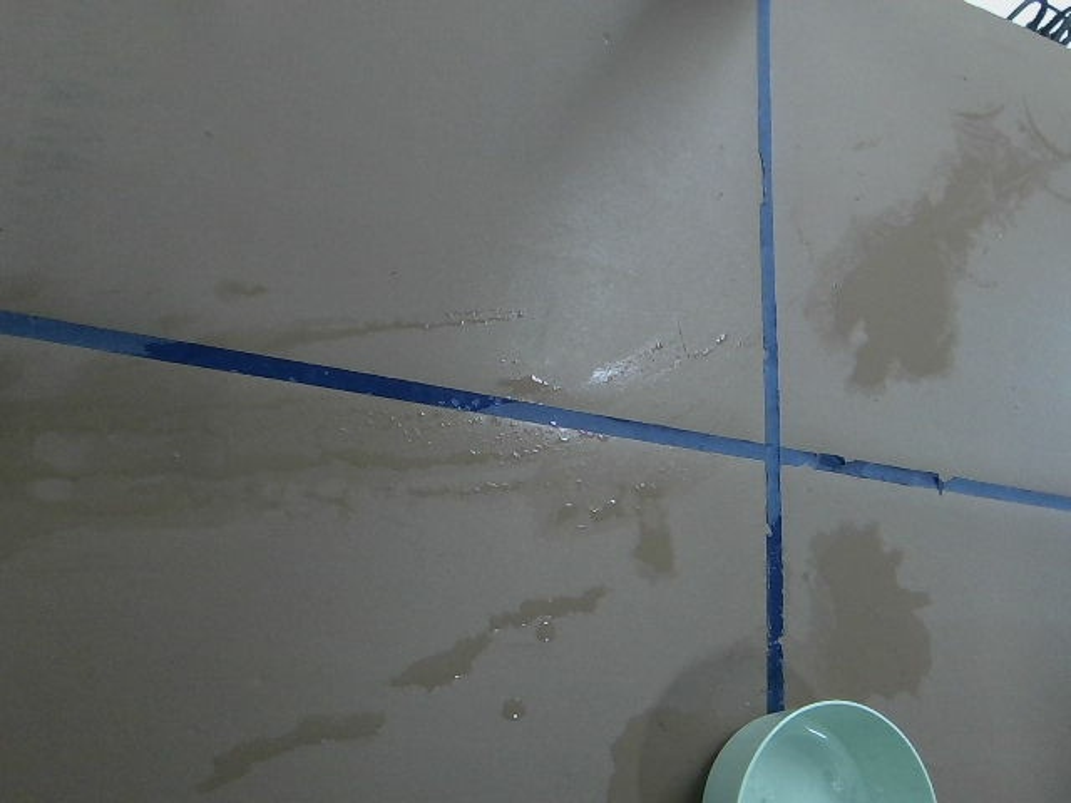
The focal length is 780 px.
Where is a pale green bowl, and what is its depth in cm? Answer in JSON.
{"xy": [830, 751], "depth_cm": 40.1}
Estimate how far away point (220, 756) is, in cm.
31.0
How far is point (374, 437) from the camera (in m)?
0.363
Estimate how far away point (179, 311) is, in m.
0.344
